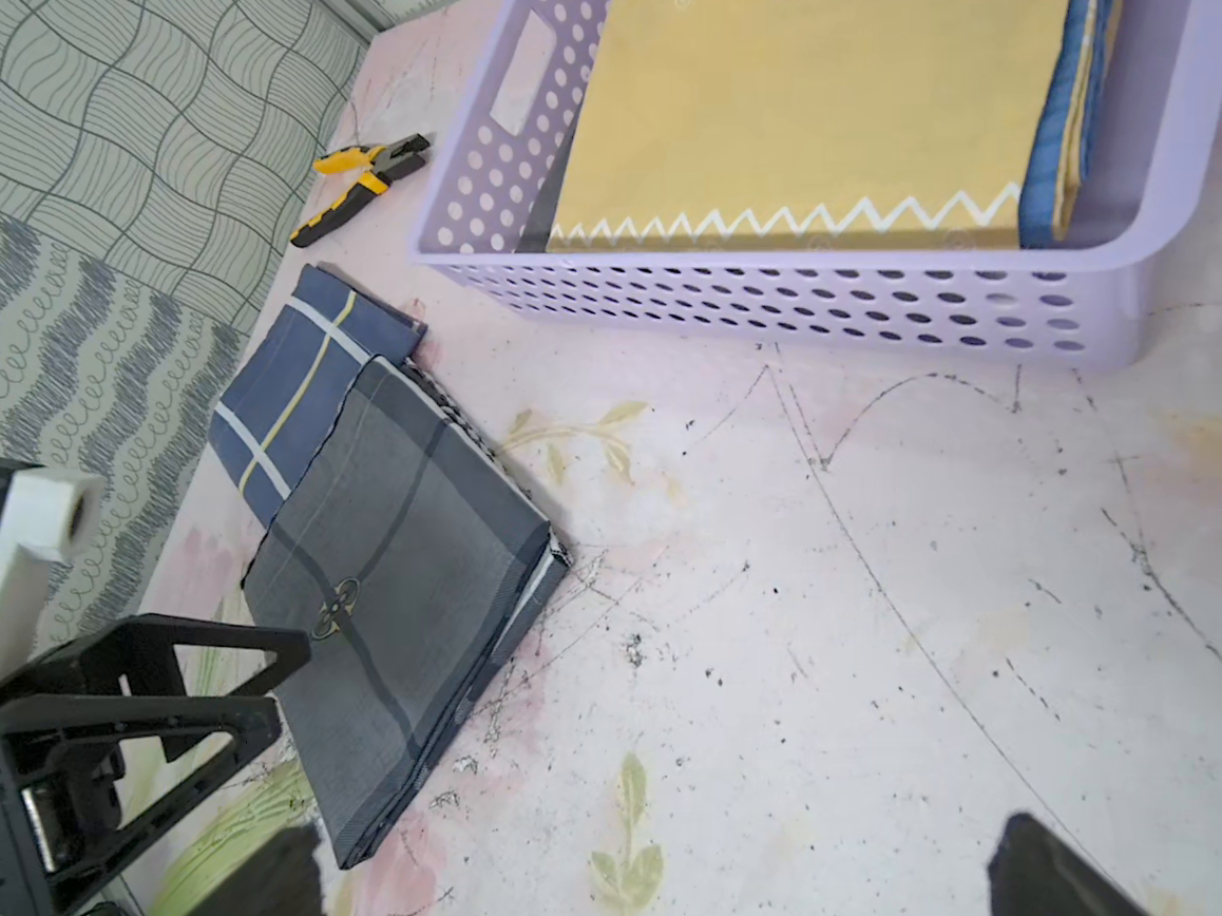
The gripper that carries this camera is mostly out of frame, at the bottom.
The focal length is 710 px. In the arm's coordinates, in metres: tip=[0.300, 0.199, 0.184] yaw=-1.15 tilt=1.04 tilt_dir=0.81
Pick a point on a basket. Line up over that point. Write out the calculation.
Basket: pixel (1018, 303)
Going straight down, the gripper lands at: (949, 851)
Error right in the picture ≈ 0.058 m
Error up in the picture ≈ 0.136 m
Picture right, in the arm's axes = (cos(yaw), sin(yaw)) = (cos(-1.15), sin(-1.15)) = (0.408, -0.913)
Picture up, in the arm's axes = (-sin(yaw), cos(yaw)) = (0.913, 0.408)
Move = error right × picture right + error up × picture up = 0.058 × (0.408, -0.913) + 0.136 × (0.913, 0.408) = (0.148, 0.003) m
Target = tip + move = (0.300, 0.199) + (0.148, 0.003) = (0.448, 0.202) m
Length of the move = √(0.148² + 0.003²) = 0.148 m
Already lined up (within 0.02 m)? 0.148 ≥ 0.02, so no
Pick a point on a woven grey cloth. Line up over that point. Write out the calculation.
Woven grey cloth: pixel (406, 563)
Going straight down, the gripper lands at: (949, 851)
Error right in the picture ≈ -0.275 m
Error up in the picture ≈ 0.136 m
Picture right, in the arm's axes = (cos(yaw), sin(yaw)) = (cos(-1.15), sin(-1.15)) = (0.408, -0.913)
Picture up, in the arm's axes = (-sin(yaw), cos(yaw)) = (0.913, 0.408)
Move = error right × picture right + error up × picture up = -0.275 × (0.408, -0.913) + 0.136 × (0.913, 0.408) = (0.012, 0.307) m
Target = tip + move = (0.300, 0.199) + (0.012, 0.307) = (0.312, 0.506) m
Length of the move = √(0.012² + 0.307²) = 0.307 m
Already lined up (within 0.02 m)? 0.307 ≥ 0.02, so no
